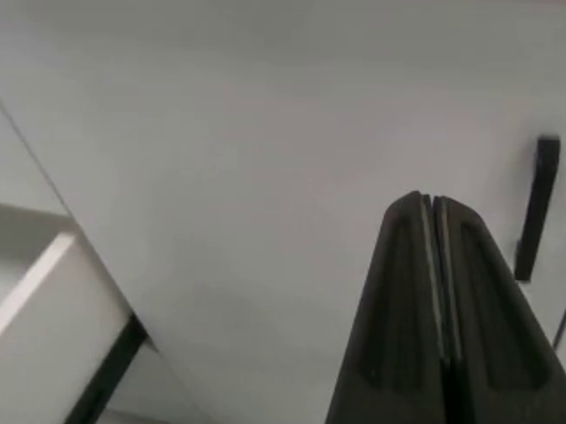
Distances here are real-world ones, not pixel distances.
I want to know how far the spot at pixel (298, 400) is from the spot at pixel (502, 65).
about 18.8 inches

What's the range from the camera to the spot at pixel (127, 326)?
about 25.1 inches

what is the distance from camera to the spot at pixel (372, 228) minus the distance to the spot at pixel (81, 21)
about 2.2 inches

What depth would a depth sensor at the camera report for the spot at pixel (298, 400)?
about 25.3 inches

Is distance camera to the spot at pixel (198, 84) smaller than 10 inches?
no

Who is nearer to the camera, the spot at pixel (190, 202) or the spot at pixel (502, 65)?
the spot at pixel (502, 65)

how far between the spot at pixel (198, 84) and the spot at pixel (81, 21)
about 2.6 inches

